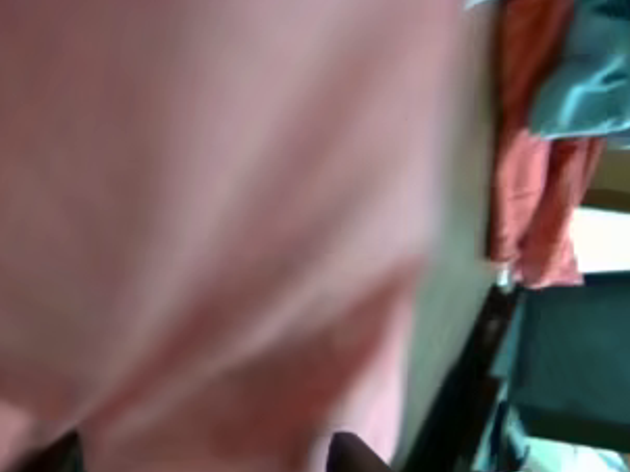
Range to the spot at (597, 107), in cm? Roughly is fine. 39 centimetres
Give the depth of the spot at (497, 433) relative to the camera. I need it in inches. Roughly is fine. 16 inches
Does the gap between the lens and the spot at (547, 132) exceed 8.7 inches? yep
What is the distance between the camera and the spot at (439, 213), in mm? 323 millimetres
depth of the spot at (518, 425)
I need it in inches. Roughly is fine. 17 inches
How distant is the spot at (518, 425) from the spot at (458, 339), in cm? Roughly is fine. 7 centimetres
